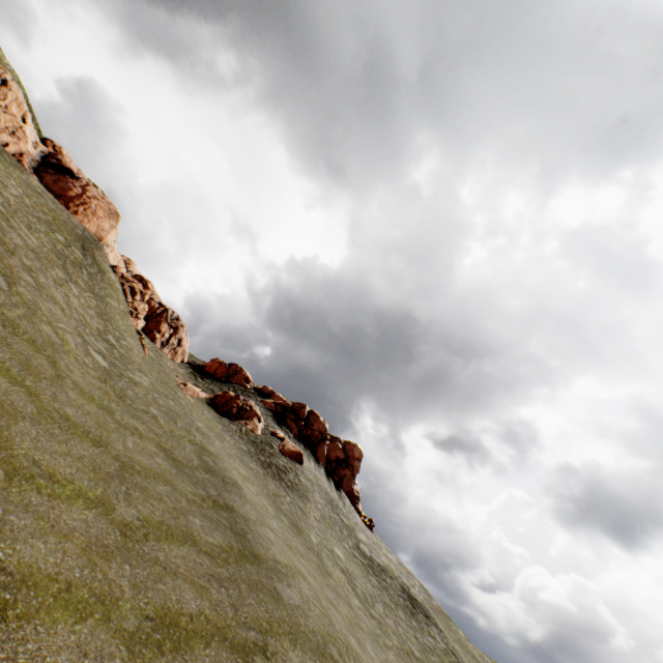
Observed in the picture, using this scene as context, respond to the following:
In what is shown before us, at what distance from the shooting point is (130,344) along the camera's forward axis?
25.1 m

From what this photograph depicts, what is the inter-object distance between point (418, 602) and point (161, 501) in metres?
25.9

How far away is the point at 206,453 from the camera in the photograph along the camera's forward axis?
19.5m

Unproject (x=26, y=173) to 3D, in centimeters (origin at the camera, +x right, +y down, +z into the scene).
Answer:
(-2899, -1501, 3150)

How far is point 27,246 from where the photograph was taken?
18750 mm

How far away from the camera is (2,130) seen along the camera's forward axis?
107 ft

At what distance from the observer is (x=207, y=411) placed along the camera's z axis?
31.1 metres

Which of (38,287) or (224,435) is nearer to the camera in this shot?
(38,287)

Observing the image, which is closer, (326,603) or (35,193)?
(326,603)

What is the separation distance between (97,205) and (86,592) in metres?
44.3

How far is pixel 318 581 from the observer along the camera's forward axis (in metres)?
16.4

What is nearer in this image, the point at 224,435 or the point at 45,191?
the point at 224,435

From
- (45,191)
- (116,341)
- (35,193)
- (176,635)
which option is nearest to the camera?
(176,635)

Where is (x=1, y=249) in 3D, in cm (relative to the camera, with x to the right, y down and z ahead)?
(-1539, -384, 1546)

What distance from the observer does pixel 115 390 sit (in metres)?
16.8

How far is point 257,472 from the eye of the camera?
84.3ft

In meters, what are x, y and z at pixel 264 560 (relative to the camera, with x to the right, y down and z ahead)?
(-2.51, 8.63, 12.47)

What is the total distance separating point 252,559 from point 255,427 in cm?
2326

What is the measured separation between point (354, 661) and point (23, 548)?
35.3 ft

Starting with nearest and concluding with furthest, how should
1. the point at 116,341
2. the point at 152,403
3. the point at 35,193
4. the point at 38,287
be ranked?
the point at 38,287 → the point at 152,403 → the point at 116,341 → the point at 35,193

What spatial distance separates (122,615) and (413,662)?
793 inches

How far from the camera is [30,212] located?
76.0ft

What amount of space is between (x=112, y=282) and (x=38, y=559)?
2896 cm
